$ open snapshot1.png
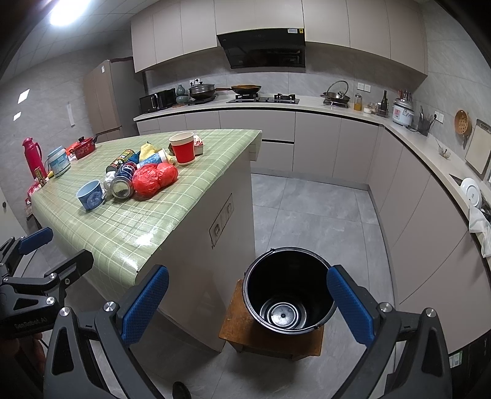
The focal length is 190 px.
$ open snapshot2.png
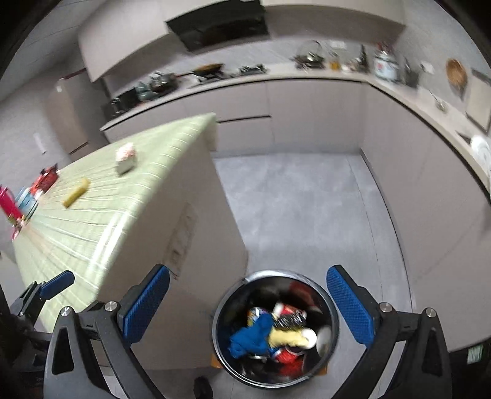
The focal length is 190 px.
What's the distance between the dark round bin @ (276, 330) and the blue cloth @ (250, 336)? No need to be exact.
approx. 7 cm
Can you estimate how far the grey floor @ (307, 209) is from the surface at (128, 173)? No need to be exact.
approx. 117 cm
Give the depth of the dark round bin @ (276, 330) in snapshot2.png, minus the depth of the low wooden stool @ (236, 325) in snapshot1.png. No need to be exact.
-18 cm
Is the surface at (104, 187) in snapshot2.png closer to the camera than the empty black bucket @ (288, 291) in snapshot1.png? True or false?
true
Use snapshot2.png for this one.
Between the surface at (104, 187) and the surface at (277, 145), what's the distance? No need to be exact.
approx. 161 cm
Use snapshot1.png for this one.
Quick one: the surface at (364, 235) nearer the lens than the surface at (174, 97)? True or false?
true
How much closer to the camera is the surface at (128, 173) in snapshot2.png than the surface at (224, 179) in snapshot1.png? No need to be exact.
20 cm
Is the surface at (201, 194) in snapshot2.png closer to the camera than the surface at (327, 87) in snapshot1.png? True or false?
true
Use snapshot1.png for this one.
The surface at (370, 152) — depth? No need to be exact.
approx. 149 cm
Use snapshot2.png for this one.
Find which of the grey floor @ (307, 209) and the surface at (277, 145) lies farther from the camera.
the surface at (277, 145)
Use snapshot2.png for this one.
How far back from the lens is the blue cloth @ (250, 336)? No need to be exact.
approx. 34 cm
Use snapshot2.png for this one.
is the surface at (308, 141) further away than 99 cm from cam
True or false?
true
